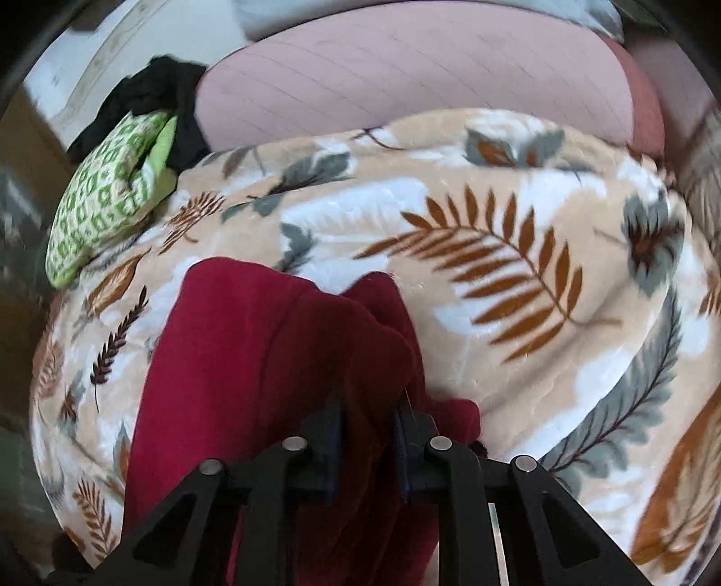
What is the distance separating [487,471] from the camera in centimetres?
6.5

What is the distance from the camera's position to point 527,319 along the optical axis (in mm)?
159

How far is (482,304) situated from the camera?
0.173m

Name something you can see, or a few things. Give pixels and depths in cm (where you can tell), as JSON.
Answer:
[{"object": "pink sheet", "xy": [406, 77]}, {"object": "black cloth", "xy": [149, 99]}, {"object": "blanket", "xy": [518, 280], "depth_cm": 17.2}, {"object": "garment", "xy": [253, 370], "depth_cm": 12.1}]

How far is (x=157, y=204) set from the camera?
0.369 meters

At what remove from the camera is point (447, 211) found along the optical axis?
20.5 cm

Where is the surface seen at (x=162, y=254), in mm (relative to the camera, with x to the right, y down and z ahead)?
(-258, -85, 288)

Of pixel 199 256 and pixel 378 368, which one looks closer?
pixel 378 368

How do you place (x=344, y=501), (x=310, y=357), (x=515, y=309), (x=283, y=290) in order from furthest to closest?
(x=515, y=309), (x=283, y=290), (x=310, y=357), (x=344, y=501)

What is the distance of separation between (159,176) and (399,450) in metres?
0.497

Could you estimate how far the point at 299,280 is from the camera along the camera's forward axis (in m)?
0.144

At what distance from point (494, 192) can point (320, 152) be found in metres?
0.209

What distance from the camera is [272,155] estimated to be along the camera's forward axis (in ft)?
1.024

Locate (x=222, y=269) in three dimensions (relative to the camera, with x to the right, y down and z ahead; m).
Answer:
(-0.088, -0.031, 0.159)

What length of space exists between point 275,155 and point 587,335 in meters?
0.387

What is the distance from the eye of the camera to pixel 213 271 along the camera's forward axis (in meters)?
0.160

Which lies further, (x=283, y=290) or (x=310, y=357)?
(x=283, y=290)

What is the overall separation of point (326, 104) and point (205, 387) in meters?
0.328
